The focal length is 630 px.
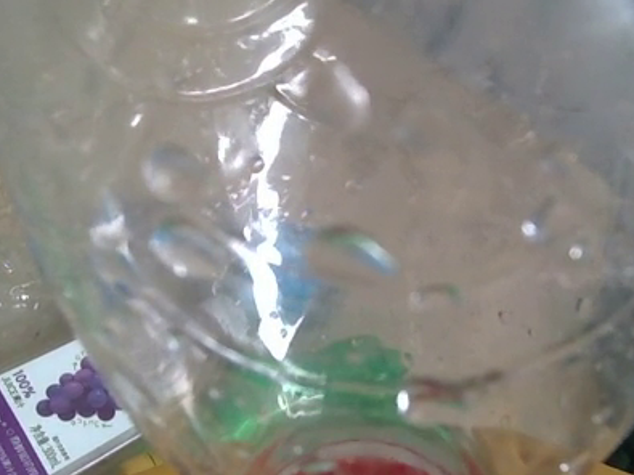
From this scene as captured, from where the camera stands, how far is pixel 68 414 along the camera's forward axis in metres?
0.29

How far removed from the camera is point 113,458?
0.974 feet

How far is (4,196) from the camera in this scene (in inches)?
15.32

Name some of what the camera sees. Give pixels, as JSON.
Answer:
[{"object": "red-capped bottle", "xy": [376, 177]}]

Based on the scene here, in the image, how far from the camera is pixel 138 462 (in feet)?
0.96

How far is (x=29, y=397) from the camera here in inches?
11.49

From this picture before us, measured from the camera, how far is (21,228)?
0.38 m

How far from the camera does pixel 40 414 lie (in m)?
0.29

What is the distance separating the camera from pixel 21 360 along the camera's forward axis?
30.3 cm
